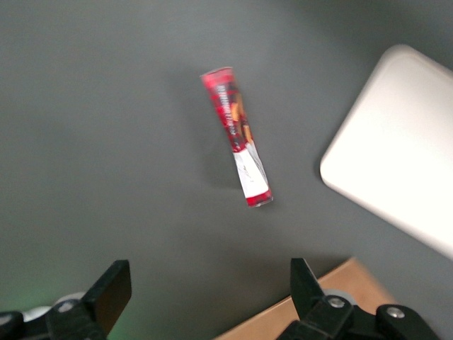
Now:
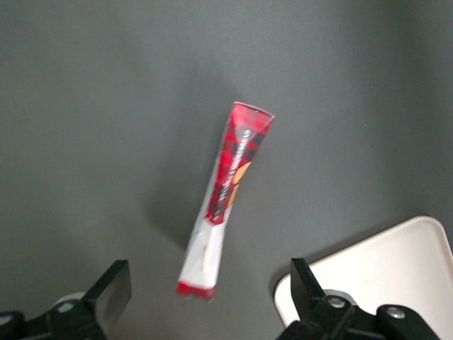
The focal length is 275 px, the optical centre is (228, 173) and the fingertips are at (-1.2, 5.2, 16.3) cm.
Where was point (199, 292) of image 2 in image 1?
[261, 197]
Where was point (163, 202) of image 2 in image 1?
[212, 168]
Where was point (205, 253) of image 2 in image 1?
[247, 170]
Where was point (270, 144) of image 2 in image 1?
[249, 86]
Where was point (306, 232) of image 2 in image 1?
[314, 123]
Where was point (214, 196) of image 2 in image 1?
[229, 136]
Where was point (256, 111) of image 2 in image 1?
[219, 71]
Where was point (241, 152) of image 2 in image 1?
[226, 101]
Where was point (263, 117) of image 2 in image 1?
[226, 71]
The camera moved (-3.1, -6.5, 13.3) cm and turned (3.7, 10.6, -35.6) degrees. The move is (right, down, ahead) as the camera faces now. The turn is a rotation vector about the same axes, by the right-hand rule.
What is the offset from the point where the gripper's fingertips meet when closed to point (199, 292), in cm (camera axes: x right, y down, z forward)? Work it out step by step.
Match in image 1: (261, 197)
Lens distortion: small
Corrected for the turn = (261, 197) rotated by (-3.7, -10.6, 35.6) degrees = (187, 213)
Parallax in y = 213 - 292 = -79 px
Pixels from centre = 213 - 173 = 40 px
Depth = (focal length * move down - pixels from centre * move ahead) / parallax = (275 * (-6.5) - 40 * 13.3) / (-79) = (-1787.5 - 532) / (-79) = -2319.5 / (-79) = 29.4 cm
Right of the camera = (x - centre x) * depth / focal length = (199 - 228) * 29.4 / 275 = -3.1 cm
Down from the camera = (y - centre y) * depth / focal length = (292 - 173) * 29.4 / 275 = 12.7 cm
From the fingertips = (right, down, depth) - fingertips = (-3.1, 12.7, 29.4) - (-1.2, 5.2, 16.3) = (-1.9, 7.5, 13.1) cm
Between the fingers? no
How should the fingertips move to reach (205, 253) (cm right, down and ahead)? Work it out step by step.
Match in image 1: (247, 170)
Lens distortion: small
Corrected for the turn = (247, 170) rotated by (-3.7, -10.6, 35.6) degrees = (192, 183)
Parallax in y = 183 - 253 = -70 px
Pixels from centre = 183 - 173 = 10 px
Depth = (focal length * move down - pixels from centre * move ahead) / parallax = (275 * (-6.5) - 10 * 13.3) / (-70) = (-1787.5 - 133) / (-70) = -1920.5 / (-70) = 27.4 cm
Right of the camera = (x - centre x) * depth / focal length = (205 - 228) * 27.4 / 275 = -2.3 cm
Down from the camera = (y - centre y) * depth / focal length = (253 - 173) * 27.4 / 275 = 8.0 cm
From the fingertips = (right, down, depth) - fingertips = (-2.3, 8.0, 27.4) - (-1.2, 5.2, 16.3) = (-1.1, 2.8, 11.1) cm
Between the fingers? no
